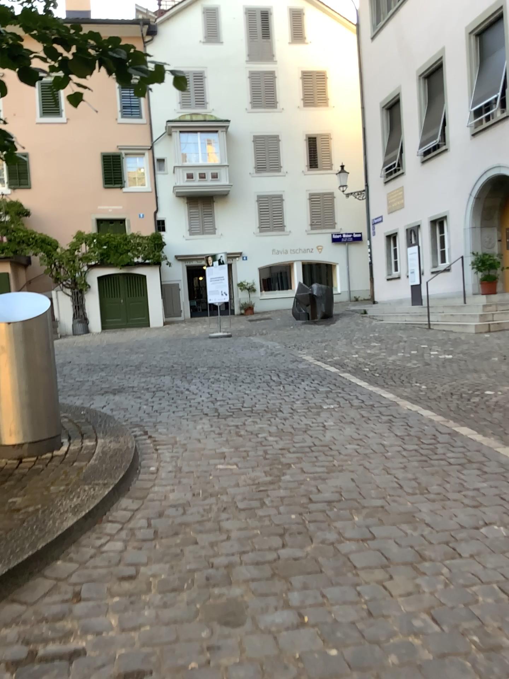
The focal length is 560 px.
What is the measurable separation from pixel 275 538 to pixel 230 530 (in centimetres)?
25

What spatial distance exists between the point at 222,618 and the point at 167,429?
2.74 m

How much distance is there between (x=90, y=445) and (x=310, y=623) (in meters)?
2.52

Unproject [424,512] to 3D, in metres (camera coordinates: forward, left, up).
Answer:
(3.15, -0.96, -1.01)

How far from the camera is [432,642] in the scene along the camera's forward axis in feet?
6.61

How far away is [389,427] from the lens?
4941 mm

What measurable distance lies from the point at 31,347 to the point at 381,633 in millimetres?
3022

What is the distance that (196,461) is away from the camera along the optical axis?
4020mm

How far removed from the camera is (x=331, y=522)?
9.88ft

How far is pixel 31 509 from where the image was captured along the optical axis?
3.02 m

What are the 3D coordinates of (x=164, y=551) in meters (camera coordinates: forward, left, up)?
(2.70, 0.43, -1.06)

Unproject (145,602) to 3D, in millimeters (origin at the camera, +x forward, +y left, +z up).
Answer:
(2268, 435, -1091)

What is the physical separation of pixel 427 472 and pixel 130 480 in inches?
77.6

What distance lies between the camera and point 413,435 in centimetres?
470

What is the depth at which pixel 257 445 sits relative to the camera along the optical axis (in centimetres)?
439

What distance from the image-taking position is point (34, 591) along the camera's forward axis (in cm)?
232

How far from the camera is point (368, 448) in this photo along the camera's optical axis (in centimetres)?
432
